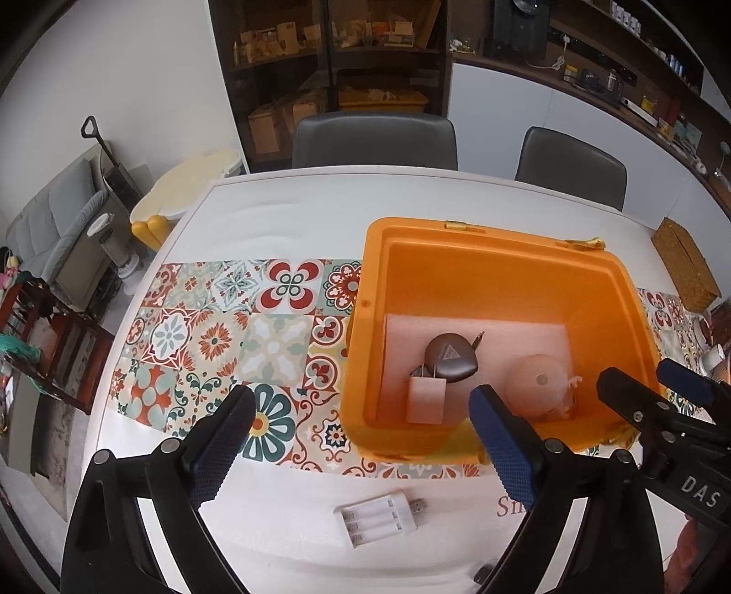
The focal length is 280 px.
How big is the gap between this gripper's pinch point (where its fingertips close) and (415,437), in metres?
0.05

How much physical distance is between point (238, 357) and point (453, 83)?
1011 millimetres

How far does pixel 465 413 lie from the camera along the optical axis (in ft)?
0.91

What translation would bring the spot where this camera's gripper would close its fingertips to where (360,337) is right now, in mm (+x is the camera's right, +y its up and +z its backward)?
(-1, 17, -52)

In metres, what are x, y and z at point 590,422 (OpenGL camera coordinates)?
(0.159, -0.078, -0.136)

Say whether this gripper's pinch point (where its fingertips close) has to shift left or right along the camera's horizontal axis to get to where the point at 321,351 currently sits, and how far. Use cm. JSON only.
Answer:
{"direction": "left", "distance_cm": 4.9}

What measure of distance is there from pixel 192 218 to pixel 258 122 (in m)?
0.78

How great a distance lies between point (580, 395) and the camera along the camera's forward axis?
0.26 meters

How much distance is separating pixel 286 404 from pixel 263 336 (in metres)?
0.10

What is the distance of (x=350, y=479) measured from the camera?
0.26 metres

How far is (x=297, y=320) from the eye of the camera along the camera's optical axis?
36.3 cm

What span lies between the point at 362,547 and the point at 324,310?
292mm

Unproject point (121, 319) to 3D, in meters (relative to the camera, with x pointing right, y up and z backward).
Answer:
(-1.526, -0.052, -1.292)

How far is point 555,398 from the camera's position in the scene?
8.88 inches

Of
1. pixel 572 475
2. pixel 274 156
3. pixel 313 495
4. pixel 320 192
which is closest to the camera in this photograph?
pixel 572 475

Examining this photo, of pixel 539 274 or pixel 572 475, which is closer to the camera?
pixel 572 475

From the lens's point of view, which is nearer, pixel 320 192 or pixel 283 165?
pixel 320 192

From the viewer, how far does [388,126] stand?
0.53 m

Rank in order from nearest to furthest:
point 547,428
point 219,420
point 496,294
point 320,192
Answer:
point 219,420, point 547,428, point 496,294, point 320,192

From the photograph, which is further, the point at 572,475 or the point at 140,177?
the point at 140,177

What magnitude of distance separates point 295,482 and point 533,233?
552mm

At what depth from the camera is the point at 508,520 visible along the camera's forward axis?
21.2 cm

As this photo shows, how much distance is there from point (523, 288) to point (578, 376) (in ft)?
0.47

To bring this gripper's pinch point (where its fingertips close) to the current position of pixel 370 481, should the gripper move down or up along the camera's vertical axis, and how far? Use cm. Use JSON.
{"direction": "down", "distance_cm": 14.2}

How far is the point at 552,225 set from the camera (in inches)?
18.23

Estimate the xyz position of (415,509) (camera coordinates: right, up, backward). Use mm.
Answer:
(53, -201, -229)

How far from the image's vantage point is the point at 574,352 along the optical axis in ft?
0.96
